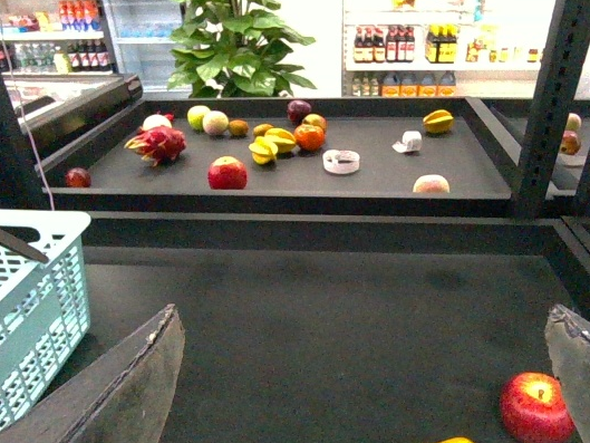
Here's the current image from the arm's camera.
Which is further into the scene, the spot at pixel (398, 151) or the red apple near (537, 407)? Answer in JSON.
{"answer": "spot at pixel (398, 151)"}
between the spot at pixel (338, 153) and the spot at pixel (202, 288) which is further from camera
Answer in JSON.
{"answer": "spot at pixel (338, 153)"}
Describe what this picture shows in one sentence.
A gripper's fingers reach over a dark, mostly empty surface with a red apple on it, with a pale green basket at the left, more fruit on a shelf behind, and drinks and a leafy plant in the background.
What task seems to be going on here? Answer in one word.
Picking
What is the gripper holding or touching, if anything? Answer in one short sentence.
The gripper doesn't appear to be holding anything.
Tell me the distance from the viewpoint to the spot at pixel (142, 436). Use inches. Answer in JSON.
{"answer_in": 3.3}
